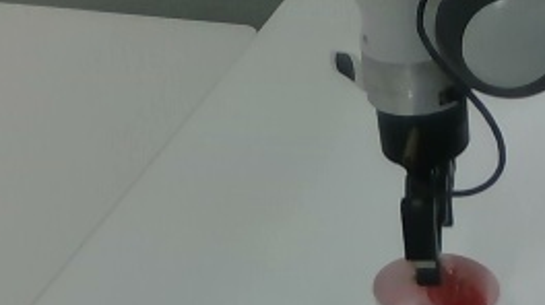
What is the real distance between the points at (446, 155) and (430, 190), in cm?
3.2
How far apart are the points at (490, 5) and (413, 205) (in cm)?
22.3
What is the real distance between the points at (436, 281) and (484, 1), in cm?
30.9
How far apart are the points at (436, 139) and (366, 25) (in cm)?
11.0
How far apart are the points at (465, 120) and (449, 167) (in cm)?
6.0
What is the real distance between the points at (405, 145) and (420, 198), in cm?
4.5
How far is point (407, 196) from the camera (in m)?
1.065
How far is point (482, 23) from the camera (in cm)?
83.7
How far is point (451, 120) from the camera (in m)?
1.008
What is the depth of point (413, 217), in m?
1.025
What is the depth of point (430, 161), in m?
1.025
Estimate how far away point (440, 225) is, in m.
1.058
